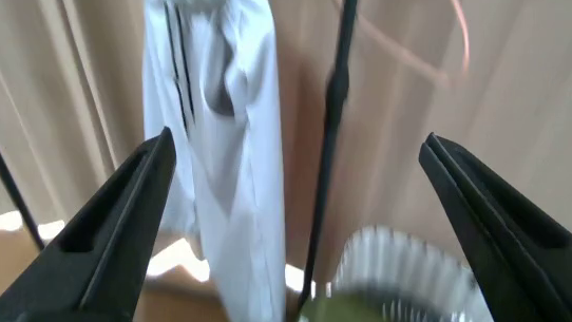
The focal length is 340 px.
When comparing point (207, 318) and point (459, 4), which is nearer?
point (459, 4)

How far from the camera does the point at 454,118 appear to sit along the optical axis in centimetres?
71.5

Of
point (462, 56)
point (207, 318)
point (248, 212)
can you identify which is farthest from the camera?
point (207, 318)

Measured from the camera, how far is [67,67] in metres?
0.700

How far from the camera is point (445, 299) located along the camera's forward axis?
74.7 centimetres

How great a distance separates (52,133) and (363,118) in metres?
0.738

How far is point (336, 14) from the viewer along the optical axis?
0.605 metres

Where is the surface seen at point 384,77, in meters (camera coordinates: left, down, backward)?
(-0.192, -0.162, -0.667)

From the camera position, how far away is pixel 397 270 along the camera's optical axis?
78.4cm

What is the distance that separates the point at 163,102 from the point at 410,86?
465 mm

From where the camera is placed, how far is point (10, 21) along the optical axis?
61.2cm

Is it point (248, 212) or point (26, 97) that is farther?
point (26, 97)

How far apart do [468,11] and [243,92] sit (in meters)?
0.458

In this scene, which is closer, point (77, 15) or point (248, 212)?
point (248, 212)

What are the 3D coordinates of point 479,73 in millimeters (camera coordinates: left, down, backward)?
(-365, -165, -648)

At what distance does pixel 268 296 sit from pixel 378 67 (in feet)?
1.500

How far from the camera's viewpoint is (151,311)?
0.959 metres

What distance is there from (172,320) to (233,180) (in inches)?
28.19

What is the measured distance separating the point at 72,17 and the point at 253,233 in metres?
0.576

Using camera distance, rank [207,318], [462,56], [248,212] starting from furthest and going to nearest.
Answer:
[207,318] → [462,56] → [248,212]

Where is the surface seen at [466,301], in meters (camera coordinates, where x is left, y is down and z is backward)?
(-0.373, 0.289, -0.707)

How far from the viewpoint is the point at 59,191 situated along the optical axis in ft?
3.289

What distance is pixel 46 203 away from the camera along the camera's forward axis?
1023 mm
